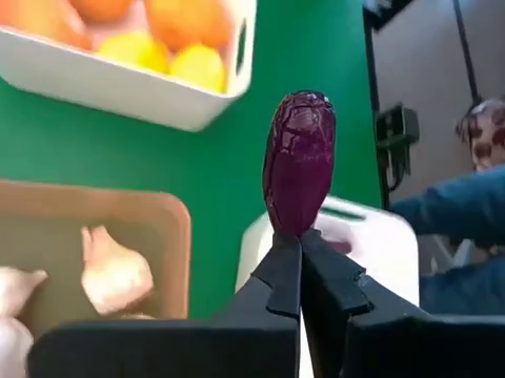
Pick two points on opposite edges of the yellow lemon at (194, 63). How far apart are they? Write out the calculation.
Actual size ≈ 4.6 cm
Opposite edges: (175, 57), (225, 74)
Apparent size = √((225 − 175)² + (74 − 57)²) = 53 px
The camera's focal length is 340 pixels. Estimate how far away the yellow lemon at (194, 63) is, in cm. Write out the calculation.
Distance from the camera = focal length × actual size / apparent size = 340 × 4.6 / 53 = 29.5 cm
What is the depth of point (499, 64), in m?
2.36
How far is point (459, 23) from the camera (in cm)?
231.3
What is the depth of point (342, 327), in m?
0.06
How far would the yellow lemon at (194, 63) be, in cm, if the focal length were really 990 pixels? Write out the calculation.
Distance from the camera = focal length × actual size / apparent size = 990 × 4.6 / 53 = 85.9 cm
